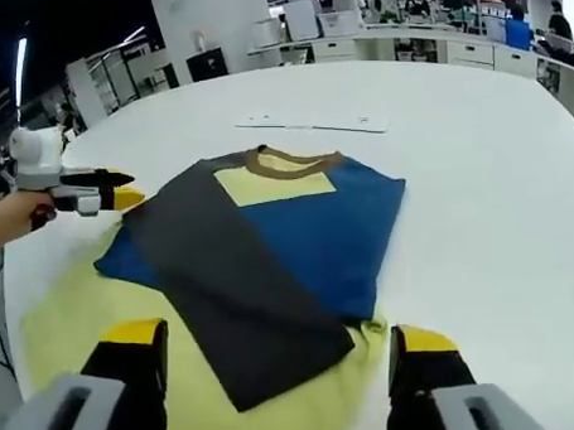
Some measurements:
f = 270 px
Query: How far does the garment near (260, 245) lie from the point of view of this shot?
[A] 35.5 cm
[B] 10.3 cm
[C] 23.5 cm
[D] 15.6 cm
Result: C
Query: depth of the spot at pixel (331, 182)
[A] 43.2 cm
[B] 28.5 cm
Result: B
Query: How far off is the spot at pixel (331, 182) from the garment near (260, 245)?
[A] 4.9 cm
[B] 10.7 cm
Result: B
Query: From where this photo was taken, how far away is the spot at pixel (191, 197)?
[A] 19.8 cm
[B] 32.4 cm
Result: B
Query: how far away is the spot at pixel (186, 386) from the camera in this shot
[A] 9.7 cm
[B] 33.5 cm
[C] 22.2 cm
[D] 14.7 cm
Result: D
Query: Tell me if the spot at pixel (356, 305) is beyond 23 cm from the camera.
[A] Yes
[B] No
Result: B
